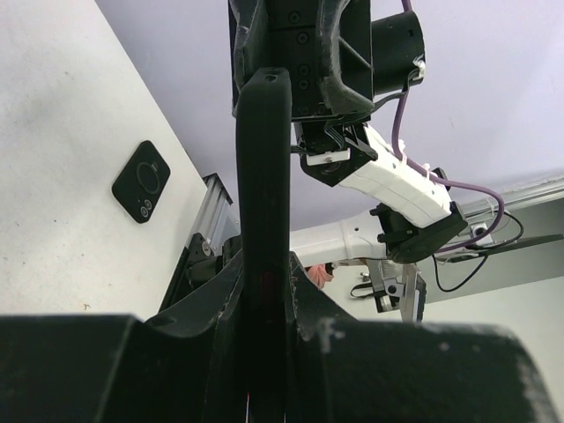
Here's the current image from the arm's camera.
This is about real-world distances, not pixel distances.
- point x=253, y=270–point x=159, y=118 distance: 65.2 cm.
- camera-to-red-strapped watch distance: No red-strapped watch in view.
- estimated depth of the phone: 54.3 cm.
